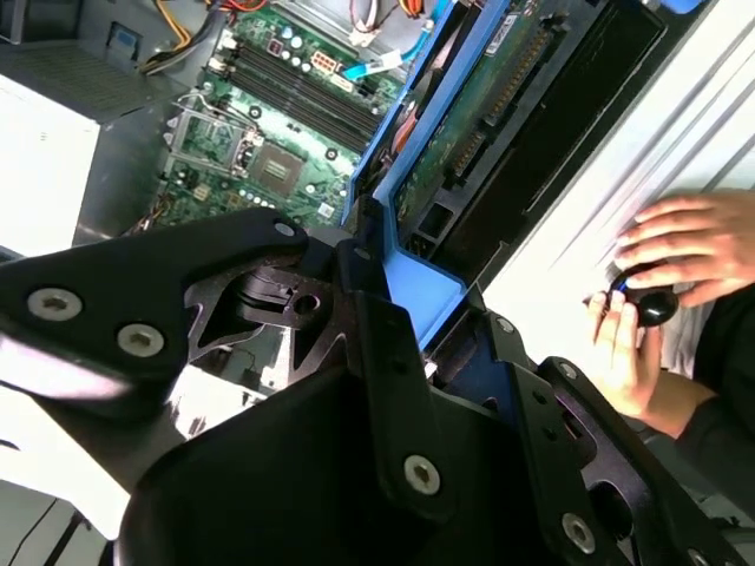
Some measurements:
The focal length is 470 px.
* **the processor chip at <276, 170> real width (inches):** 1.6
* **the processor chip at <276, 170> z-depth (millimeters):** 429
